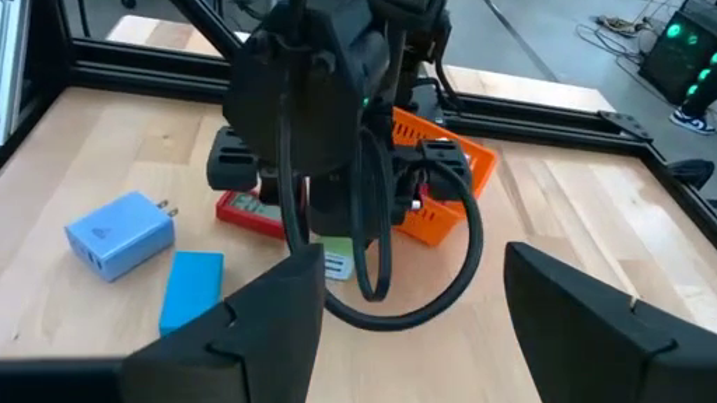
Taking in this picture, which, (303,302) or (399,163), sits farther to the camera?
(399,163)

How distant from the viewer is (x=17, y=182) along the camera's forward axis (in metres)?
0.375

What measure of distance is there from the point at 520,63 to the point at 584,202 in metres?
2.671

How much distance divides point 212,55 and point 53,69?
6.21 inches

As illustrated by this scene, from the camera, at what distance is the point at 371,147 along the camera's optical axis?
24.7 centimetres

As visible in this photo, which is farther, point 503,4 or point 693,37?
point 503,4

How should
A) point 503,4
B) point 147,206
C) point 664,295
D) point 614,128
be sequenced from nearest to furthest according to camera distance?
point 147,206
point 664,295
point 614,128
point 503,4

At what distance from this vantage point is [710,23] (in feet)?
9.204

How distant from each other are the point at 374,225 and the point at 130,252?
18.4cm

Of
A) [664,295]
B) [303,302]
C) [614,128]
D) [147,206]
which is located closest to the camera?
[303,302]

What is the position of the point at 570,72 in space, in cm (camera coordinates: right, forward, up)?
(142.7, 296.1, 87.1)

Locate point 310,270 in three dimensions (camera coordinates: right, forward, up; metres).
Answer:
(-0.009, 0.089, -0.013)

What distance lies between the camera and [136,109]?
1.548 feet

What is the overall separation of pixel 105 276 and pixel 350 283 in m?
0.174

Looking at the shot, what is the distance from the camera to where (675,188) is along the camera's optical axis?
551mm

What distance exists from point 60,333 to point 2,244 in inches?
3.68

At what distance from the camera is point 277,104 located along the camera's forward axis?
202mm

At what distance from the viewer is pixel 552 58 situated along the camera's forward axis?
3054 millimetres

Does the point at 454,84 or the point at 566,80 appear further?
the point at 566,80

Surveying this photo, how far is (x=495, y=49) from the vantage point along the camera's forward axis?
9.724 ft

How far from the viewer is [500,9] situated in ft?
11.849

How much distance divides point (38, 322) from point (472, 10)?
145.26 inches

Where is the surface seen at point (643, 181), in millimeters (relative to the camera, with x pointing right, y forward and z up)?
(366, 565, 26)
